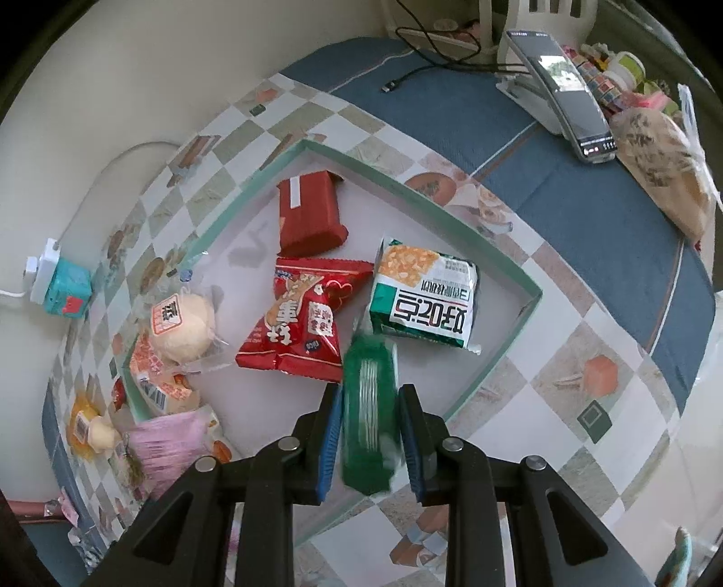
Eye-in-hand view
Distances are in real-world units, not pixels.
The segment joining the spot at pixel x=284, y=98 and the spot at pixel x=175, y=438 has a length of 0.40 metres.
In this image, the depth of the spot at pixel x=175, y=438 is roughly 0.12 metres.
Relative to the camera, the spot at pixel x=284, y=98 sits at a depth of 0.28 metres.
